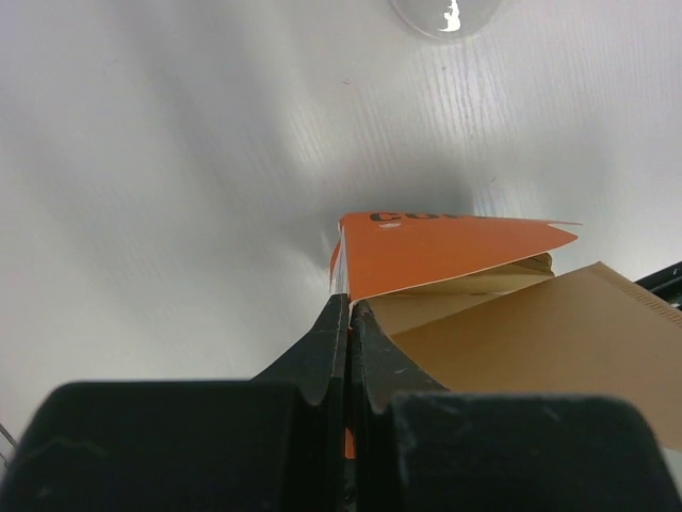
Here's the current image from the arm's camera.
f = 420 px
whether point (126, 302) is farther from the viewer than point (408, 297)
yes
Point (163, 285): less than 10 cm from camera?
no
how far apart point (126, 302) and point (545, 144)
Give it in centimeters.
That's roughly 29.8 cm.
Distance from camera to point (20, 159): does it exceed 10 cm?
yes
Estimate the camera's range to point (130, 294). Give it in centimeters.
Around 26.4 cm.
